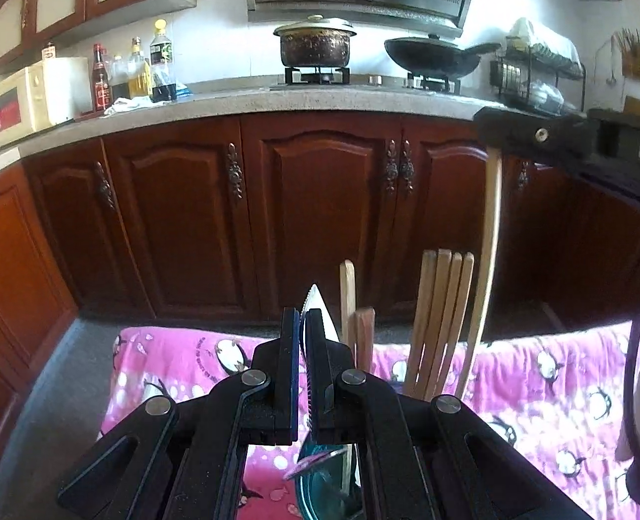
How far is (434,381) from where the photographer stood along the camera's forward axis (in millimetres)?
173

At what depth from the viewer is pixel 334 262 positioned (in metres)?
0.909

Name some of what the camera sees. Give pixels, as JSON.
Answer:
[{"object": "serrated knife", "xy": [315, 301]}, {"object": "pink cloth", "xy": [551, 367]}]

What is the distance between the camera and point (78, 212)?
0.735m

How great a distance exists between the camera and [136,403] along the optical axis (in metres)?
0.272

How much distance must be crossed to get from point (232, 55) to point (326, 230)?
835 mm

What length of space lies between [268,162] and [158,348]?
0.540 m

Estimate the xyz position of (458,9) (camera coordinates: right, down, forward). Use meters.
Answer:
(0.594, -1.005, 0.839)

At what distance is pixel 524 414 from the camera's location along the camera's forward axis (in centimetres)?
27.5

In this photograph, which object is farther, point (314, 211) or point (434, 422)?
point (314, 211)

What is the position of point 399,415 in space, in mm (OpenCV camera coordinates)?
(20, 38, 67)

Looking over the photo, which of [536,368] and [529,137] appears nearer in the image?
[529,137]

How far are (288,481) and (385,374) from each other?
0.148 metres

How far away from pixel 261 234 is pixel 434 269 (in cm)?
71.3

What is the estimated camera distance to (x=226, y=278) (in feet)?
3.008

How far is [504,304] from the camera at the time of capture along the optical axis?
3.502 feet

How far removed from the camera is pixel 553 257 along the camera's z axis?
955 millimetres
